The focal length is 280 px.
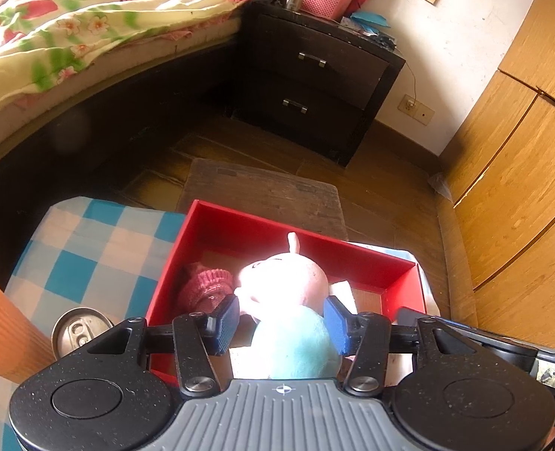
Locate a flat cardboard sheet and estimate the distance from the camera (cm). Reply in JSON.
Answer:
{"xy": [262, 194], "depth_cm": 43.8}

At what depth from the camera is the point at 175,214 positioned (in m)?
0.344

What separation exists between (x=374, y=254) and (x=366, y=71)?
0.690 metres

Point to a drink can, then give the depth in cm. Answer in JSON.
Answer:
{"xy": [79, 332], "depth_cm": 14.5}

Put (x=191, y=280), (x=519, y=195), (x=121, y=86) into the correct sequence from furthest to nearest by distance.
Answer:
(x=519, y=195) > (x=121, y=86) > (x=191, y=280)

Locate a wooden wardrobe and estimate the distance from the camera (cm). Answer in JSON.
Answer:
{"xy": [515, 172], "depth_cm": 59.3}

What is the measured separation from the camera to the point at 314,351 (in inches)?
6.88

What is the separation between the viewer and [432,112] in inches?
42.11

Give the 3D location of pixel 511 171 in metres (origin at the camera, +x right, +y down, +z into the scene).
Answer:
(0.710, -0.175, 0.618)

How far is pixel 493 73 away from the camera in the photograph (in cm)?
80.7

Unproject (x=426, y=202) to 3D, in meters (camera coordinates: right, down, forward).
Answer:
(0.634, -0.102, 1.067)

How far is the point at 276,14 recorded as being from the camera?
27.63 inches

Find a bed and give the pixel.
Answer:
(60, 41)

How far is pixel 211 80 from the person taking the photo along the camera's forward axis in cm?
79.9

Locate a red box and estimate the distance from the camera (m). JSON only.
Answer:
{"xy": [247, 224], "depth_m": 0.294}

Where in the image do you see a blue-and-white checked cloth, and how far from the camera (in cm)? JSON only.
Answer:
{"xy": [90, 254], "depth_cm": 26.9}

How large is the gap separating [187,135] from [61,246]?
2.317 feet

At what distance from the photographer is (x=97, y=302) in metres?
0.239

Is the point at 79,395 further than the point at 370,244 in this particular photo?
No

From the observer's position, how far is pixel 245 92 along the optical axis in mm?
926

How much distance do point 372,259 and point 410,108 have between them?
110.2cm

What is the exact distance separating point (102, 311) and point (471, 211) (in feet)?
3.325

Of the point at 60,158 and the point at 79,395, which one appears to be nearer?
the point at 79,395
